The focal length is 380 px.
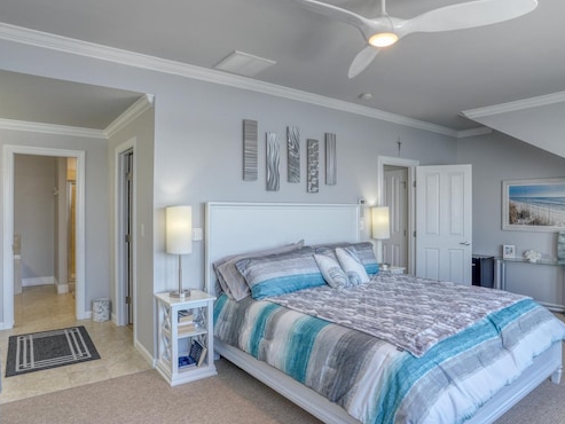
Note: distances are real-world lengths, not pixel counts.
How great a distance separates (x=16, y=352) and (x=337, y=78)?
13.2 ft

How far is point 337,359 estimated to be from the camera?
2128 millimetres

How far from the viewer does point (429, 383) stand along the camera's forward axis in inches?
72.5

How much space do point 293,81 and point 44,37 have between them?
2143mm

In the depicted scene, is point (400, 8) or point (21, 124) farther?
point (21, 124)

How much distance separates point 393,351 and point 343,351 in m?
0.29

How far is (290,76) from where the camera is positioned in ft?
12.0

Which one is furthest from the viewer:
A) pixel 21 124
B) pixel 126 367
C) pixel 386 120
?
pixel 386 120

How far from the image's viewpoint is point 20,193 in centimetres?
650

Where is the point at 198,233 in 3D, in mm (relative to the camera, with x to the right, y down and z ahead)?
(-763, 194, 3453)

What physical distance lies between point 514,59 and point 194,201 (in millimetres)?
3019

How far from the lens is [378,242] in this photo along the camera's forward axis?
5.04m

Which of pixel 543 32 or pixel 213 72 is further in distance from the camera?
pixel 213 72

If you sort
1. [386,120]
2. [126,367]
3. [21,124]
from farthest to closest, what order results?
[386,120]
[21,124]
[126,367]

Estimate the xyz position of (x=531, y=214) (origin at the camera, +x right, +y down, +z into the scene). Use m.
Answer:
(3.44, 0.04, 5.35)

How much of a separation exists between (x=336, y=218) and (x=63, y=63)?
303cm

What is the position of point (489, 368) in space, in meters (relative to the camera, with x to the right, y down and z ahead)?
(1.15, 0.87, 2.15)

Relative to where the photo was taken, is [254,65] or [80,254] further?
[80,254]

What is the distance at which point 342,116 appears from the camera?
4.60 m

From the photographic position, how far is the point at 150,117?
3328 mm

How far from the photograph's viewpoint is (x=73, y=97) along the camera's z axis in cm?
332

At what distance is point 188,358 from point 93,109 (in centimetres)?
255

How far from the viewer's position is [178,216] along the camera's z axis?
306 centimetres
